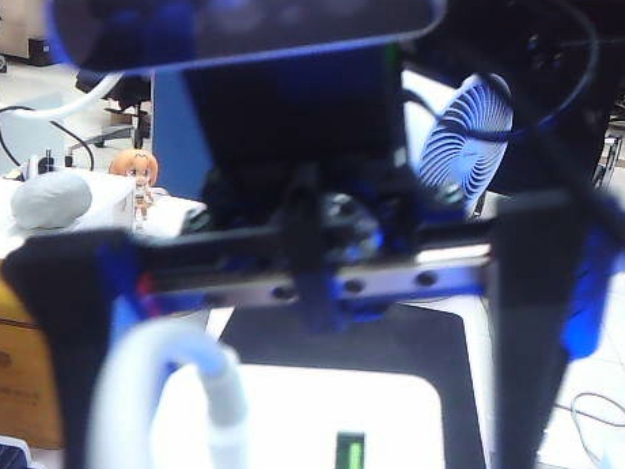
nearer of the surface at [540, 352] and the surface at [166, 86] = surface at [540, 352]
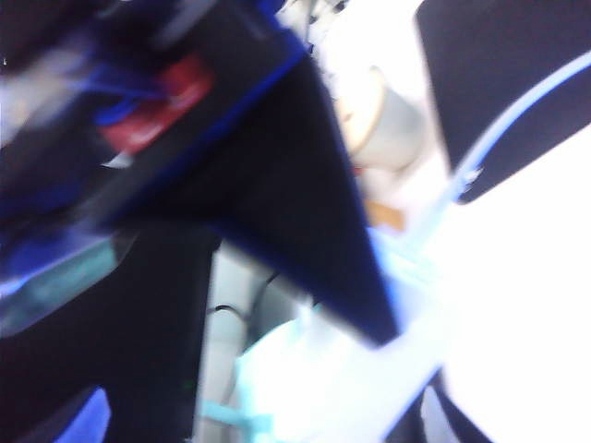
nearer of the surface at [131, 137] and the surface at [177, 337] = surface at [131, 137]
